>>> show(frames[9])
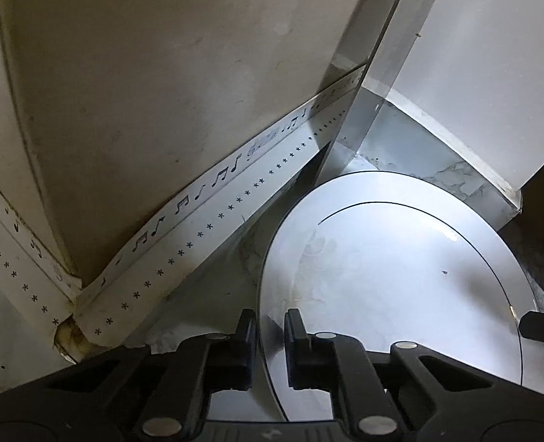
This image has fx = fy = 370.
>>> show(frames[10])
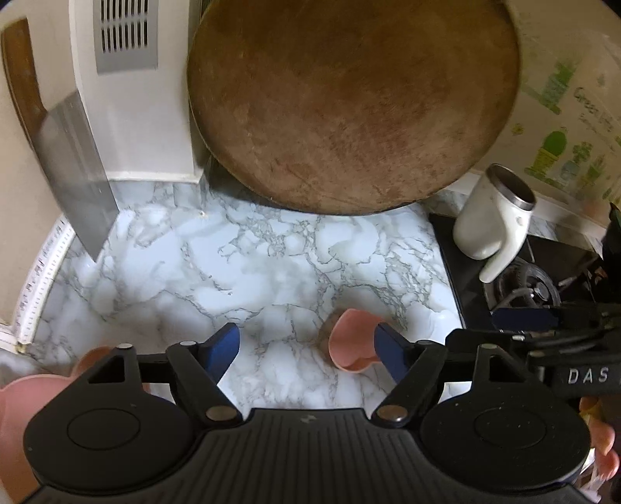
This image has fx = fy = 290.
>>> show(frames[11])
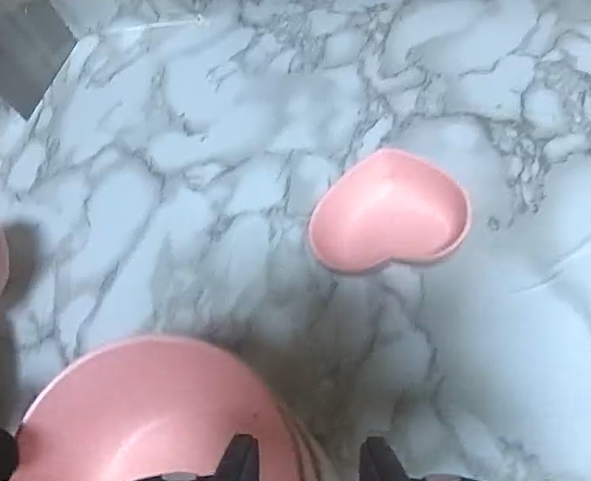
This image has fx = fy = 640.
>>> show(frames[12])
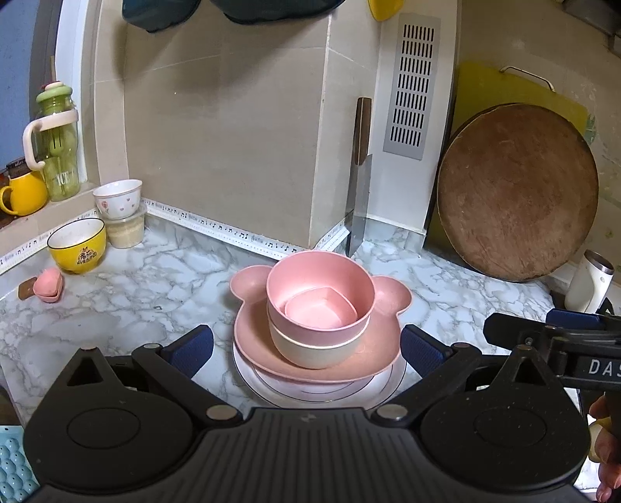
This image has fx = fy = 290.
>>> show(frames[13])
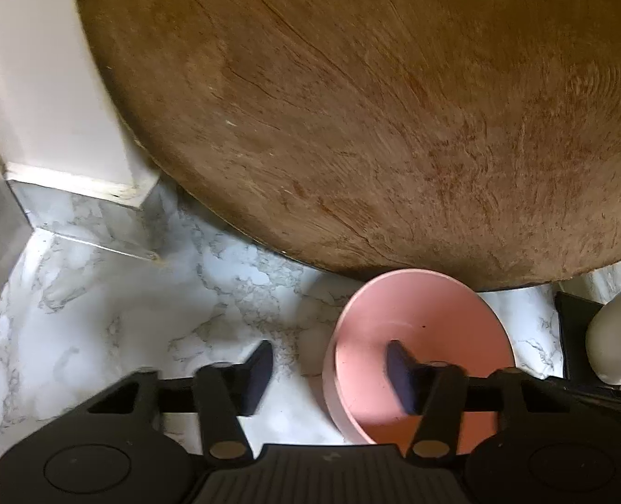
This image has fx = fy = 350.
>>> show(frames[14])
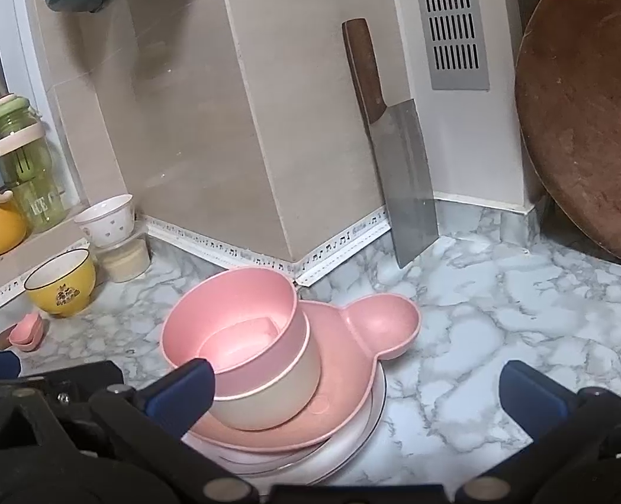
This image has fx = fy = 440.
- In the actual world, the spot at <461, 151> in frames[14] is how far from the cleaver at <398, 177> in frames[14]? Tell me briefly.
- About 3.6 inches, straight-line.
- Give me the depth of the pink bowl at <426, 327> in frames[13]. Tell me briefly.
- I'd estimate 8.9 inches.
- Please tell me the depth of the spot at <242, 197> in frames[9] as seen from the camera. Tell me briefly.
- 6.2 inches from the camera.
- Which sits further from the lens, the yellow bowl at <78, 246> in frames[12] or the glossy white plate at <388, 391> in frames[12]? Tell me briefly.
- I'd go with the yellow bowl.
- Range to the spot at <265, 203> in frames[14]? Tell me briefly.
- It's 17.4 inches away.
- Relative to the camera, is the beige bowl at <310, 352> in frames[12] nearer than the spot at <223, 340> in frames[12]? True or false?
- True
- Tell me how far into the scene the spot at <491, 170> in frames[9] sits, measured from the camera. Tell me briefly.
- It's about 9.4 inches away.
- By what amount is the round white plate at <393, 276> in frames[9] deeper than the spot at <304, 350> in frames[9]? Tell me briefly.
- About 4.2 inches further away.
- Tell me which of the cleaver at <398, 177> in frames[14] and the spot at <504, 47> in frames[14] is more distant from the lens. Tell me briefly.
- The cleaver at <398, 177> in frames[14] lies farther out.
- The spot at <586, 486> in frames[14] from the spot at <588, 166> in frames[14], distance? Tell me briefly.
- My estimate is 17.6 inches.
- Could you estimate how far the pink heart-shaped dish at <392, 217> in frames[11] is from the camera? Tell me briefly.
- I'd estimate 12.7 inches.
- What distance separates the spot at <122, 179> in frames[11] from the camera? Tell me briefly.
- It's roughly 16.2 inches from the lens.
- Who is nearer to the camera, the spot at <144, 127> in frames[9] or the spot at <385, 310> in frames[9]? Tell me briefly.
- Looks like the spot at <144, 127> in frames[9].
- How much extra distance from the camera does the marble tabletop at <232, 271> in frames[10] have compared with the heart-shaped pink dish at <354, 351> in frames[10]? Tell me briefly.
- It's 1.8 inches farther away.
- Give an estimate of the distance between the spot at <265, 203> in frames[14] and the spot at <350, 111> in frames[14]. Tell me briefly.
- Approximately 5.5 inches.
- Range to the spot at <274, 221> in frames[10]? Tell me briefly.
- The spot at <274, 221> in frames[10] sits about 15.3 inches away.
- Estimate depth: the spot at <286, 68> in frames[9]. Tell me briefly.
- 5.1 inches or so.
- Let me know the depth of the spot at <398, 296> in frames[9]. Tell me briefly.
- About 8.3 inches from the camera.
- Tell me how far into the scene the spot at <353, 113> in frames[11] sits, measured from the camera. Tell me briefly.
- Its depth is about 14.7 inches.
